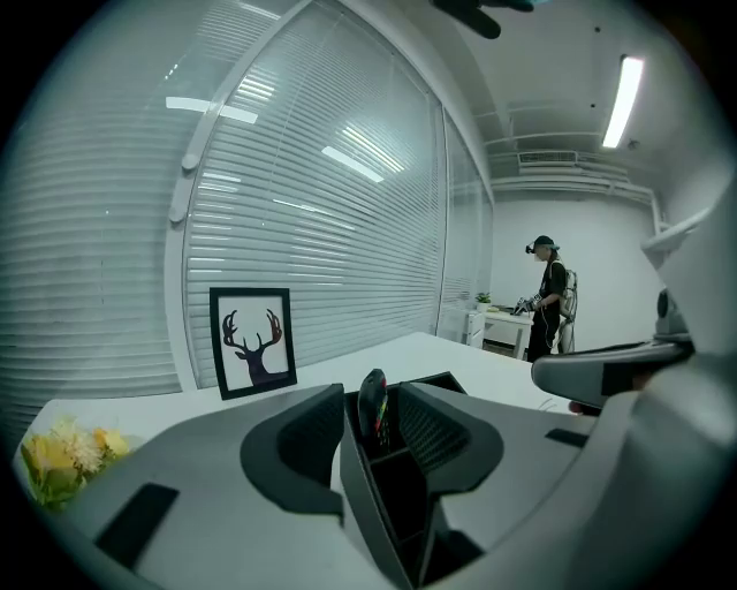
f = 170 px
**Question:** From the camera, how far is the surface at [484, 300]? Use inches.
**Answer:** 60.8 in

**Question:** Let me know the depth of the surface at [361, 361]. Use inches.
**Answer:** 19.6 in

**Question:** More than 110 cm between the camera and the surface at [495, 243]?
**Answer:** yep

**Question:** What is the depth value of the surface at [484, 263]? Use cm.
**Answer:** 195.2 cm

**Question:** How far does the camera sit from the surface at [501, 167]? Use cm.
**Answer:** 216.5 cm

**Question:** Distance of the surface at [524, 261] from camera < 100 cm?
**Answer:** nope

